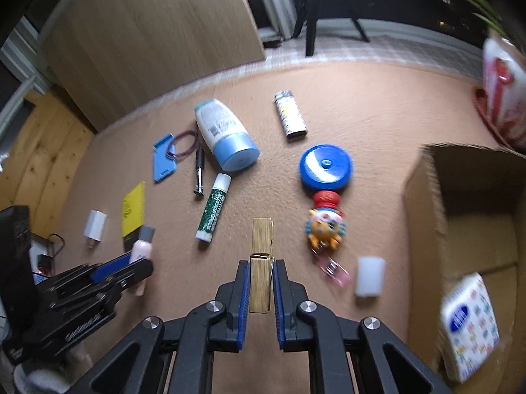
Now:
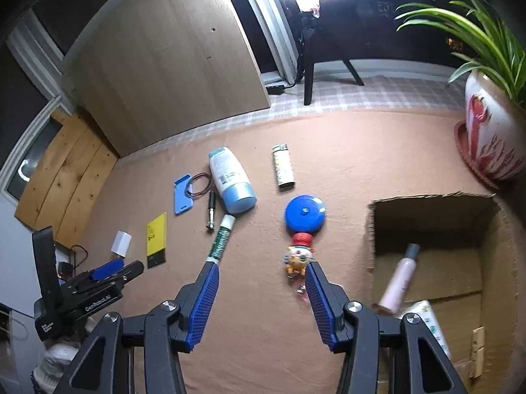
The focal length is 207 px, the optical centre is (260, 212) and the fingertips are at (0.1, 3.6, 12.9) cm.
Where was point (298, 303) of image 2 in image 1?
[328, 286]
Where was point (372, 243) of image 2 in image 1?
[439, 198]
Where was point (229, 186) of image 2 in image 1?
[222, 138]
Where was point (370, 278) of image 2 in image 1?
[441, 245]
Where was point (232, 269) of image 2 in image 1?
[233, 247]
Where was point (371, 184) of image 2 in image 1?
[399, 136]
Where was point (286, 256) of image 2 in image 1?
[308, 223]
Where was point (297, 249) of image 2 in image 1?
[324, 213]
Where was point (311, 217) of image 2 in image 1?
[335, 171]
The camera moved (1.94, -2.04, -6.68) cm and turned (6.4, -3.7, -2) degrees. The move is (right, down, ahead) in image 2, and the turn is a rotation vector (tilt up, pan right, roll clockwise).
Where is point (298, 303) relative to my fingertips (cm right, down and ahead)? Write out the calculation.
Same point in image 1: (328, 286)
Lens distortion: small
Corrected for the turn = (328, 286) rotated by (-6.4, 3.7, 2) degrees = (344, 318)
Shift in x = 344 - 298 = 46 px
Pixels from centre = 344 - 260 = 84 px
Depth = (focal length * move right - pixels from centre * move ahead) / shift = (207 * 1.94 - 84 * (-6.68)) / 46 = (401.58 - (-561.12)) / 46 = 962.7 / 46 = 20.9 cm
Right of the camera: about 4.1 cm
Down from the camera: about 9.9 cm
From the fingertips = (right, down, depth) - fingertips = (4.1, 9.9, 20.9) - (0.1, 3.6, 12.9) = (4.0, 6.3, 8.0) cm
Between the fingers? no
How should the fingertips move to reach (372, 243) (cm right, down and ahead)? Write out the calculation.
Same point in image 1: (439, 198)
Lens distortion: too large to triangulate
Depth by eye: about 14.8 cm
Right of the camera: about 8.9 cm
Down from the camera: about 2.4 cm
From the fingertips = (right, down, depth) - fingertips = (8.9, 2.4, 14.8) - (0.1, 3.6, 12.9) = (8.8, -1.2, 1.9) cm
Between the fingers? no
